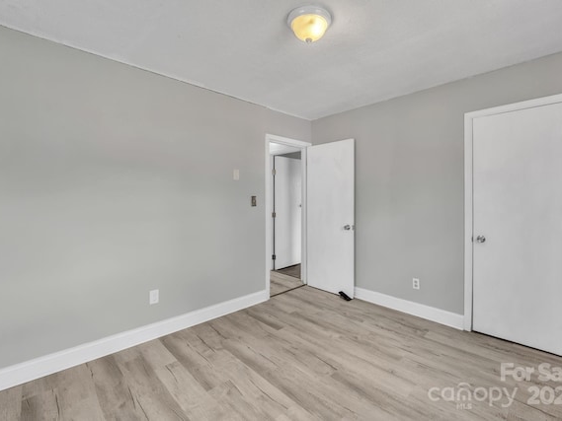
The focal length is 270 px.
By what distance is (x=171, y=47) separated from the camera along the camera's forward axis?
2093 mm

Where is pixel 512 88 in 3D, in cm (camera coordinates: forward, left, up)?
(232, -201, 106)

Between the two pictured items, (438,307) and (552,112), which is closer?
(552,112)

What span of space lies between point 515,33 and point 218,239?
9.82 ft

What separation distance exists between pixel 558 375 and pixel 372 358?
1.29 metres

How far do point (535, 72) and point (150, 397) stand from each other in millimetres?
3808

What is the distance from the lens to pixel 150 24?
1.81 m

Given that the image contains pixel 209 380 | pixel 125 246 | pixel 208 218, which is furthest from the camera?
pixel 208 218

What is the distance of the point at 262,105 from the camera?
3.32 metres

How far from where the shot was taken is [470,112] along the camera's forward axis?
2.53 m

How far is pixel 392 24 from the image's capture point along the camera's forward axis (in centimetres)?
177

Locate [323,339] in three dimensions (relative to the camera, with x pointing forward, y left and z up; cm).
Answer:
(249, -39, -119)

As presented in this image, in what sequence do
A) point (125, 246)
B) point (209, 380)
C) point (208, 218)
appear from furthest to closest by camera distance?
point (208, 218), point (125, 246), point (209, 380)

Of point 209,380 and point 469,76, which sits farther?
point 469,76

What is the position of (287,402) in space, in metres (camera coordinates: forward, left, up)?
(1.72, -0.05, -1.22)

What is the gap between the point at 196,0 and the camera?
1.58m

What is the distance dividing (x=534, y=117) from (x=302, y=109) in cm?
229

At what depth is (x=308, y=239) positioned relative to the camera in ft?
13.0

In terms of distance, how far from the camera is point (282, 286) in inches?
156

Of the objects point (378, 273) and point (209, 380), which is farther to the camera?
point (378, 273)

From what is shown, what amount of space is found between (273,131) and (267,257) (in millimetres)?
1607

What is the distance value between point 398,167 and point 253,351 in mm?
2435

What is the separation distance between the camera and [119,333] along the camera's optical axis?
2.33 m
